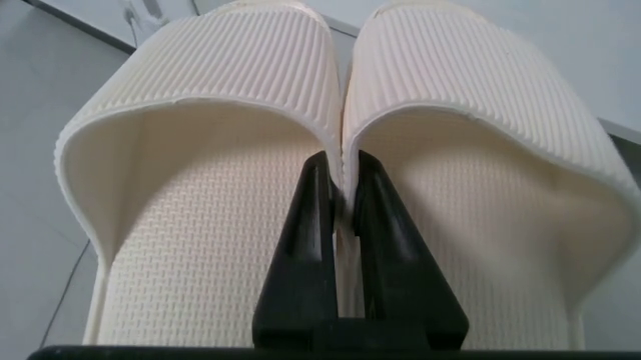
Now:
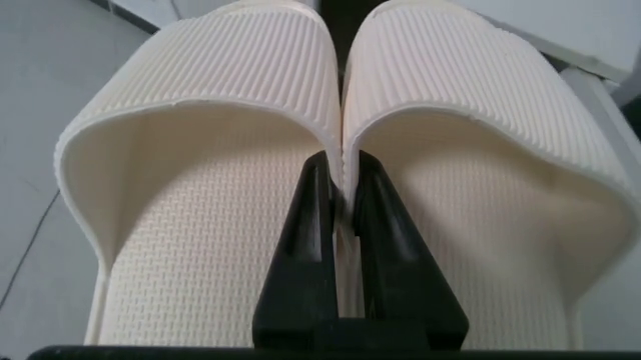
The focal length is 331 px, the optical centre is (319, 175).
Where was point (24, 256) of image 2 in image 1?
[55, 313]
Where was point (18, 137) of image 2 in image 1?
[47, 188]
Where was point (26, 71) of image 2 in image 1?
[53, 121]
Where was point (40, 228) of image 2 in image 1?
[71, 282]
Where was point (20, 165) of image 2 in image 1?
[49, 217]
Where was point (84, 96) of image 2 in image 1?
hidden
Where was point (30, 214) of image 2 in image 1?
[60, 268]
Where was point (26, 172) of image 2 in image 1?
[55, 224]
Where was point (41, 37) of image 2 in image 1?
[67, 86]
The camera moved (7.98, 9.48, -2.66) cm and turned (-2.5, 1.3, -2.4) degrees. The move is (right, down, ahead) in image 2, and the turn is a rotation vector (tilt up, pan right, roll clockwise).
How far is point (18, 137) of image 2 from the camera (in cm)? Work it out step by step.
In image 1: (47, 188)
Lens distortion: small
Without the rotation = (47, 188) rotated by (2.5, -1.3, 2.4) degrees = (34, 162)
Parallax in y = 162 - 137 = 25 px
Pixels from centre = 162 - 175 = -13 px
Depth = (focal length * move down - pixels from centre * move ahead) / parallax = (331 * 9.48 - (-13) * (-2.66)) / 25 = (3137.88 - 34.58) / 25 = 3103.3 / 25 = 124.1 cm
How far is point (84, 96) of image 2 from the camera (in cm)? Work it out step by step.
In image 1: hidden, so can't triangulate
Depth: about 132.8 cm
